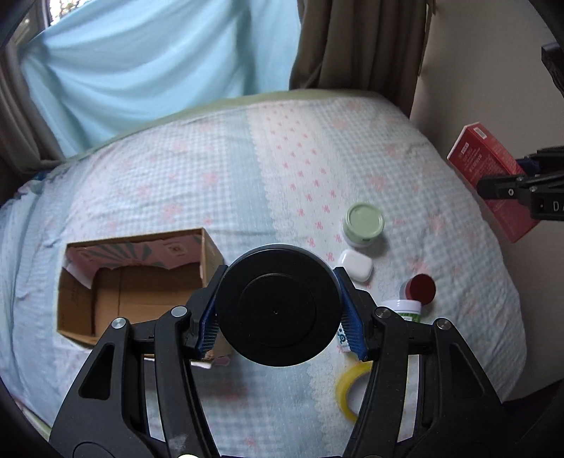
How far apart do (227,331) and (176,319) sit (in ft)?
0.071

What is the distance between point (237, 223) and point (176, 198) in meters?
0.156

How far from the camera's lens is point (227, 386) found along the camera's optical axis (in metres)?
0.241

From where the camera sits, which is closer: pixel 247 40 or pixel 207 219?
pixel 207 219

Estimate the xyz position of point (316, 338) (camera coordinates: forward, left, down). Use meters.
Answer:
(0.076, -0.014, 0.049)

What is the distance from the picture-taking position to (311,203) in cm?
40.6

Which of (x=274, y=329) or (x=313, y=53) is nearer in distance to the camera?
(x=274, y=329)

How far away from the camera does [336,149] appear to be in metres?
0.481

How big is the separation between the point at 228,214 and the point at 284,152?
0.635 feet

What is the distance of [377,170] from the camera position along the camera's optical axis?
1.459 ft

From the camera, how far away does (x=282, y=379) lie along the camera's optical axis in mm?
249

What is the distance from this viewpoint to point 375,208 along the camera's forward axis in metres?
0.352

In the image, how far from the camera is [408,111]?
0.715m

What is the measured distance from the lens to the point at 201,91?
0.769 m

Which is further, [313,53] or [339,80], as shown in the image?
[339,80]

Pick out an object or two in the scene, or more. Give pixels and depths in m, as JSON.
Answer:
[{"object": "open cardboard box", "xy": [138, 282], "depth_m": 0.322}, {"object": "green-lidded jar", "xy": [363, 224], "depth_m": 0.338}, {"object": "red-capped jar", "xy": [419, 288], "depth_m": 0.276}, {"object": "black-capped jar", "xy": [278, 305], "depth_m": 0.074}, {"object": "white tub", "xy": [404, 308], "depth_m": 0.242}, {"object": "white earbud case", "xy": [356, 264], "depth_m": 0.325}]

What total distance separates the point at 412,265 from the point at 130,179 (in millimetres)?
671

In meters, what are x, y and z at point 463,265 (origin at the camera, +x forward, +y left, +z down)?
(0.312, -0.358, 0.099)
